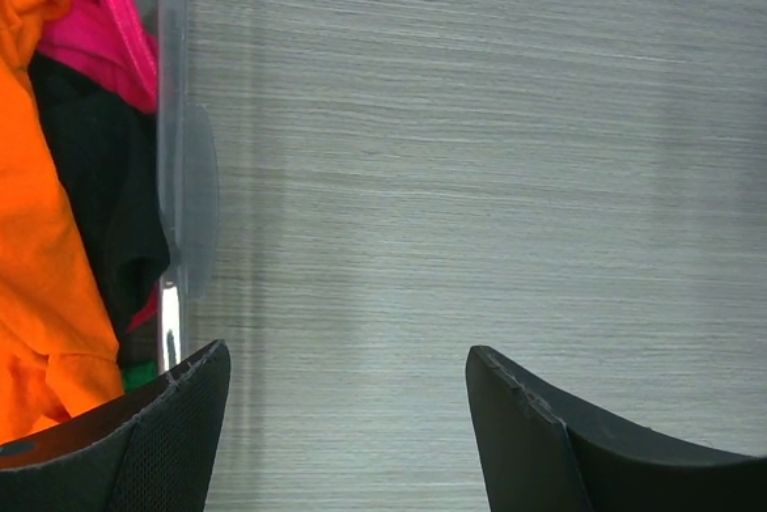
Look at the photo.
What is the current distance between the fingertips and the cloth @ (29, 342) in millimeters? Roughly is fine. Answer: 159
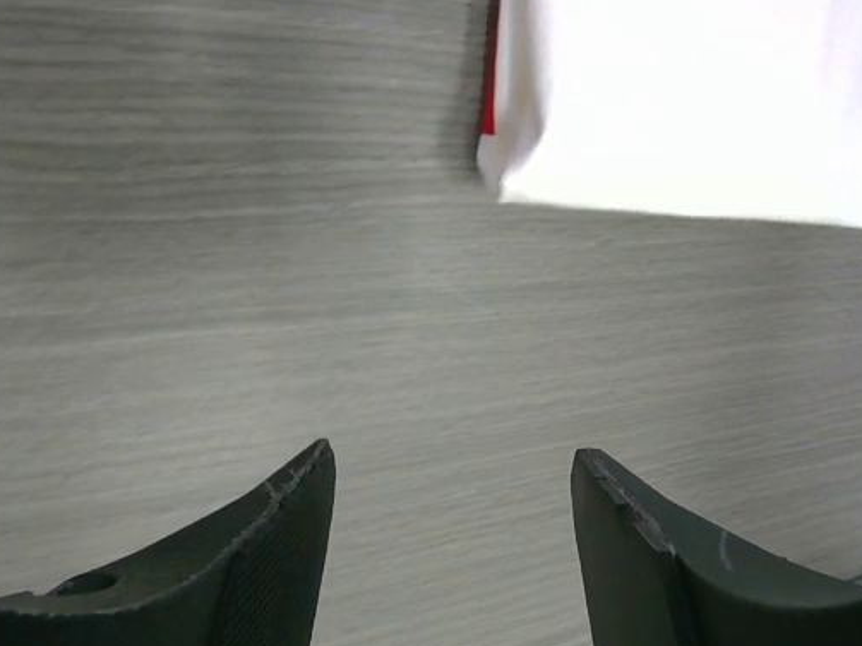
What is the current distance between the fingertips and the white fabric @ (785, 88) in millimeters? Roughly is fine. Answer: 176
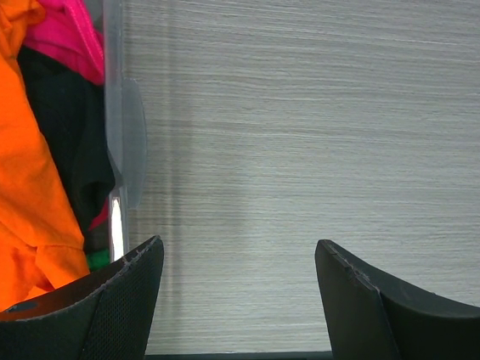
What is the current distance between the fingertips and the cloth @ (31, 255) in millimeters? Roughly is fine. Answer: 173
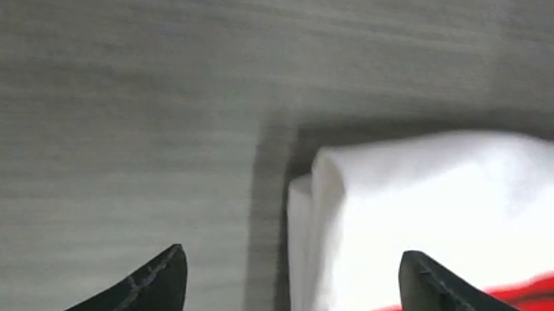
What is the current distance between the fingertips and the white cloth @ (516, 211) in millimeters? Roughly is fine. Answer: 143
